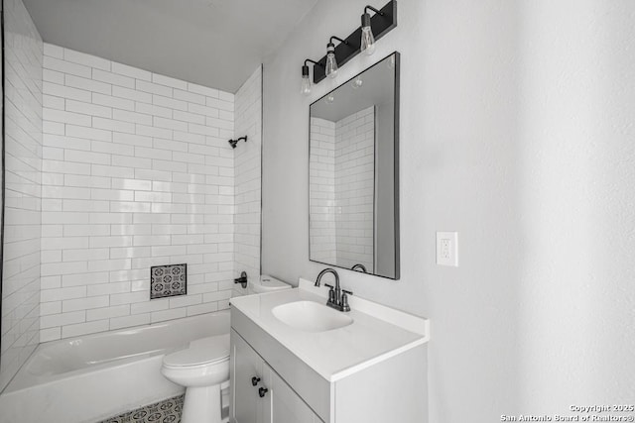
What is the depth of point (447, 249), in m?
1.02
